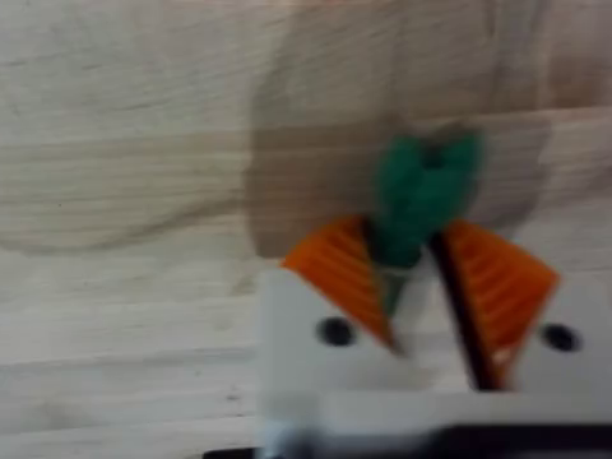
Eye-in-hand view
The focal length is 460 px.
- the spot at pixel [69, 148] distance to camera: 15.5 centimetres
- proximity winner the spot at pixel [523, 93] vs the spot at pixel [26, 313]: The spot at pixel [523, 93]
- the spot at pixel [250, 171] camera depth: 16.9 centimetres
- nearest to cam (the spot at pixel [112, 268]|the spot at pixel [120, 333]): The spot at pixel [112, 268]
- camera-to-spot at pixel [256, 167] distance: 16.7 centimetres
